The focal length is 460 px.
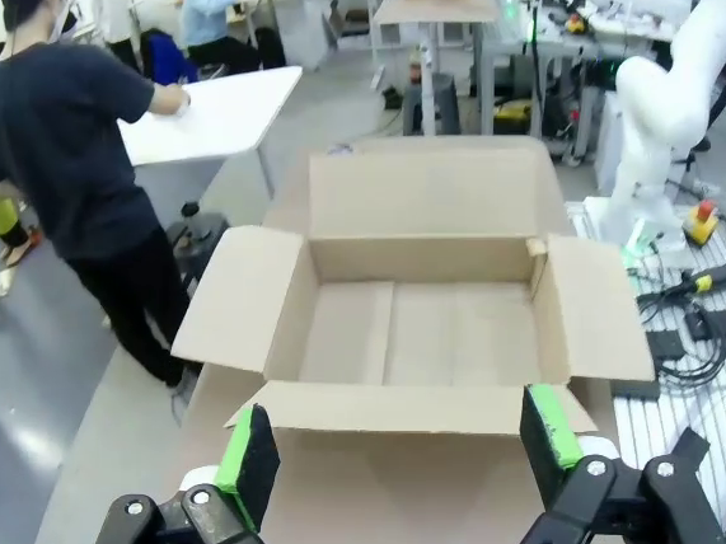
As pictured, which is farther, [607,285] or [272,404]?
[607,285]

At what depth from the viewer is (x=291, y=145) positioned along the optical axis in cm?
298.6

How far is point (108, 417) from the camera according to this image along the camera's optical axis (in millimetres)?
1623

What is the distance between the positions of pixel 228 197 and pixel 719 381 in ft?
8.394

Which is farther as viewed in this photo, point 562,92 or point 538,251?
point 562,92

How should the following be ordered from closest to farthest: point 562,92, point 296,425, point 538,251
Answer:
point 296,425 → point 538,251 → point 562,92

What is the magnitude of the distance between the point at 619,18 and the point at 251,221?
2.286 meters

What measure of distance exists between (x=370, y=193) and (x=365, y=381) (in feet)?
0.894

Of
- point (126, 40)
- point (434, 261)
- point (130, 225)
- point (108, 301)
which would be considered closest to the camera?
point (434, 261)

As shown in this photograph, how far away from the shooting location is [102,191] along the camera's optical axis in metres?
0.955

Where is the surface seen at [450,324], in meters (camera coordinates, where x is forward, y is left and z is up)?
(0.673, -0.130, -0.078)

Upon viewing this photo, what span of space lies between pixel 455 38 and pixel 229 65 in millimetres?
2227

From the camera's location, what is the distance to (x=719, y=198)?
211.7 cm

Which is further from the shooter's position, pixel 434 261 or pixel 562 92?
pixel 562 92

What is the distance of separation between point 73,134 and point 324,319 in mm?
707

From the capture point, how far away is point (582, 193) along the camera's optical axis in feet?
7.700

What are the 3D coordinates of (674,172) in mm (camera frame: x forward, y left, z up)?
(1980, -1630, 522)

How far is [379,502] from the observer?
1.644 feet

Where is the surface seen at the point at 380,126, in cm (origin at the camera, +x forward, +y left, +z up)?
(302.7, -12.2, 99.1)

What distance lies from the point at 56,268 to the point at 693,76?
3.046 meters

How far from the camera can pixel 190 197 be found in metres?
2.724

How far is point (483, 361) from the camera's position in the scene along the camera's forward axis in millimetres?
621

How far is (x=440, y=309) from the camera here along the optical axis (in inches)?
27.38
